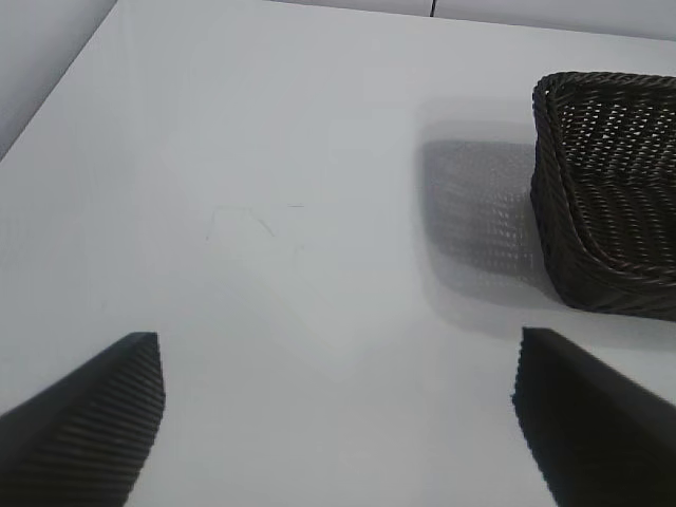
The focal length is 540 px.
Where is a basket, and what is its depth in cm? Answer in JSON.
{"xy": [604, 179], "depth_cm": 49.6}
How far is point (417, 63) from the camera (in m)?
0.606
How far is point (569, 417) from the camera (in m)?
0.102
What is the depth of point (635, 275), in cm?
33.8
